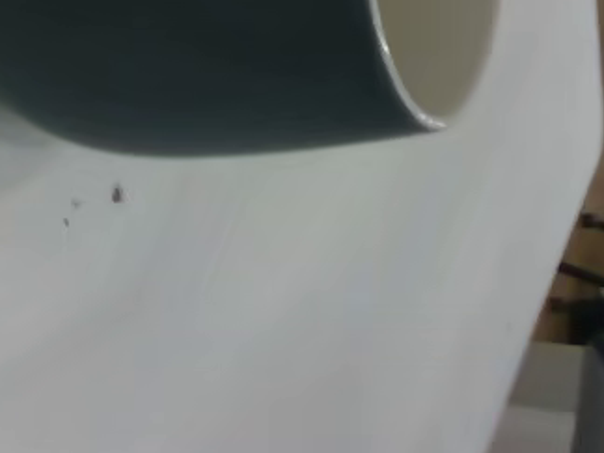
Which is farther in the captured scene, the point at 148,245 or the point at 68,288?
the point at 148,245

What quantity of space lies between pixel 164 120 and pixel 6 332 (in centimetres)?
6.7

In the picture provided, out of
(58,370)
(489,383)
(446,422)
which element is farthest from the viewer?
(489,383)

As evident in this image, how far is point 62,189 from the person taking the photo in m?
0.243

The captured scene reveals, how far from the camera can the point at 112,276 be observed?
0.262m

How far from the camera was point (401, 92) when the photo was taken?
0.176 metres

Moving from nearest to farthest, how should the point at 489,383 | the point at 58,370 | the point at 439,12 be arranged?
the point at 439,12 < the point at 58,370 < the point at 489,383

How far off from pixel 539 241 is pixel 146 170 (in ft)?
1.263

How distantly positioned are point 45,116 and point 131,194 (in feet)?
0.210

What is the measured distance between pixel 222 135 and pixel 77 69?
0.027 m

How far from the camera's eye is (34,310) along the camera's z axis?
238mm

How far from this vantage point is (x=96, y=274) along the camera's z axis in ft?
0.838

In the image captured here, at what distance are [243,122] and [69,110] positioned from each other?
1.28 inches

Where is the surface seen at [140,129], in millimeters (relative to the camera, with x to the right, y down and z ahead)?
(-28, -17, 197)

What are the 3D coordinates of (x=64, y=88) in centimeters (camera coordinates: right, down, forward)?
(-4.0, -2.3, 19.1)

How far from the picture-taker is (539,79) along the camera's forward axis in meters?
0.605

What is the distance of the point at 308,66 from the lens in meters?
0.169

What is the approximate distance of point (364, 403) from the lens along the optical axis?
1.326 ft

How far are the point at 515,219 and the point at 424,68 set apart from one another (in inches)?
14.89

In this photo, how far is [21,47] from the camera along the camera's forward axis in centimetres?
18.8

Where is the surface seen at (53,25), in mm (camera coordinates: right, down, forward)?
(-40, -32, 181)

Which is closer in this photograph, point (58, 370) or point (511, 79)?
point (58, 370)

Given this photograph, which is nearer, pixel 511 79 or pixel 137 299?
pixel 137 299
